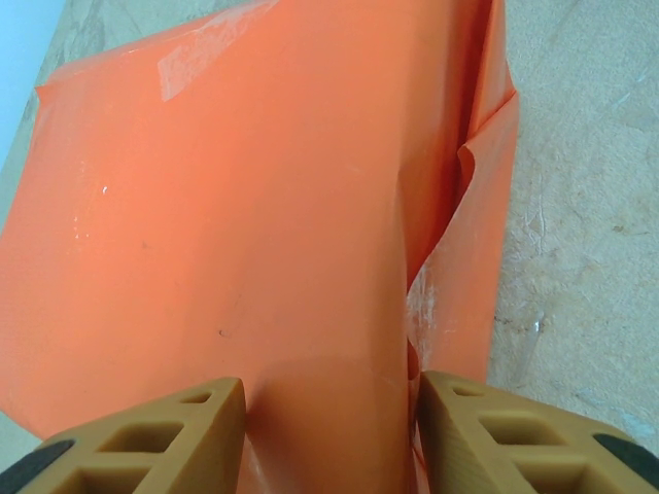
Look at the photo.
depth reading for the bright orange paper at 237,206 ... 10.3 centimetres
nearer of the surface at 362,440 and the surface at 259,235 ... the surface at 362,440
the surface at 245,248 vs the surface at 64,361 nearer ... the surface at 245,248
the surface at 542,202 depth ... 13.3 centimetres
more remote of the surface at 394,146 and the surface at 592,235 ... the surface at 592,235
the surface at 245,248 distance from the bright orange paper at 237,206 ... 1.2 centimetres
